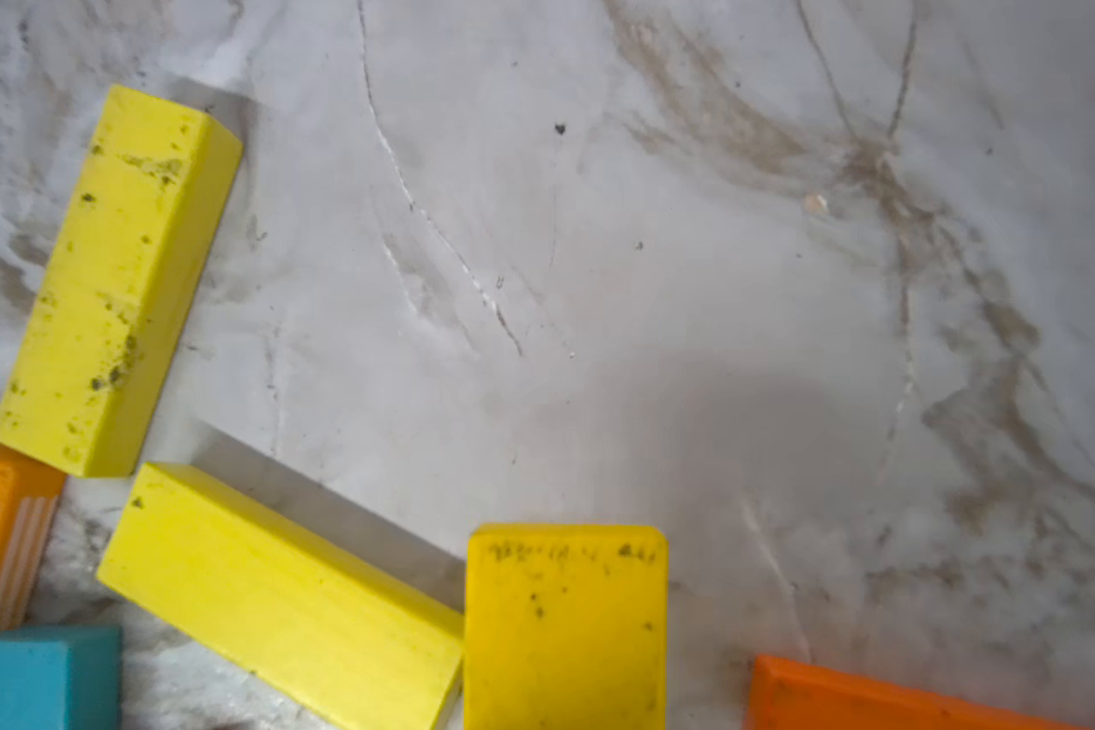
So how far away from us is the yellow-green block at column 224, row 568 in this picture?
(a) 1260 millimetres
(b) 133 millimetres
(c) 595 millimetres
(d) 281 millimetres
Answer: b
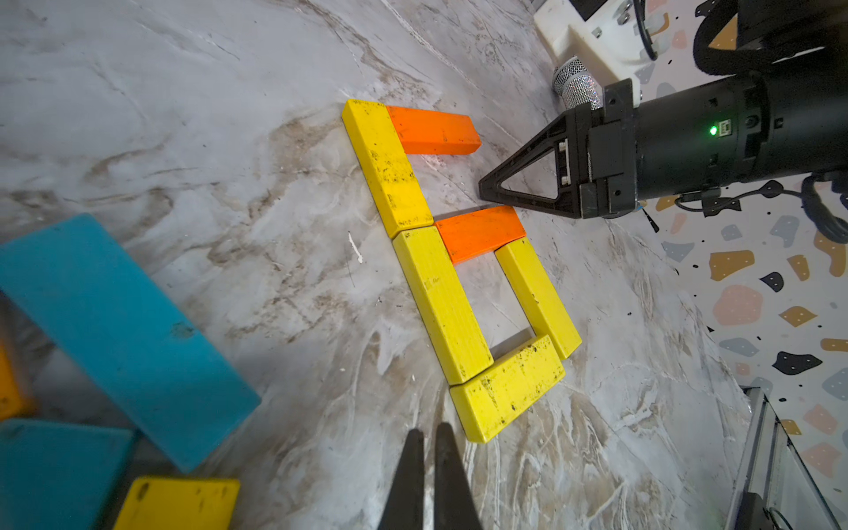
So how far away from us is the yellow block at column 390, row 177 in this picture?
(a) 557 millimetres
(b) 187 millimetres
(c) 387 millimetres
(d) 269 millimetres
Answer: b
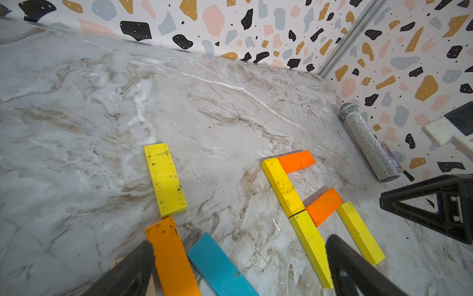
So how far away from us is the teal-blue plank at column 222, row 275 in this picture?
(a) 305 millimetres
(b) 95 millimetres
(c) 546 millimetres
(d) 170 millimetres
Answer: d
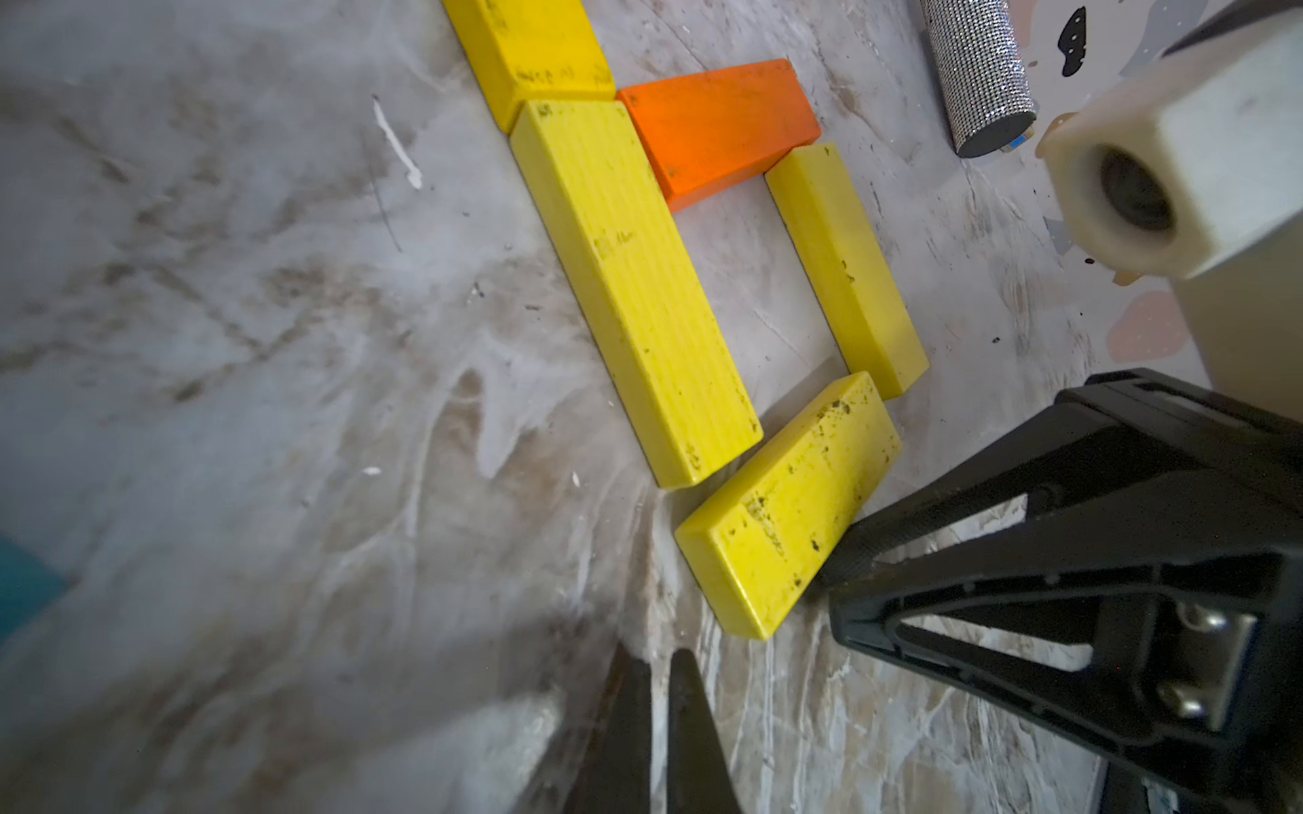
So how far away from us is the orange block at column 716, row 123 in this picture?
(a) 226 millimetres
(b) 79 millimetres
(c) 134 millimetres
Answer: c
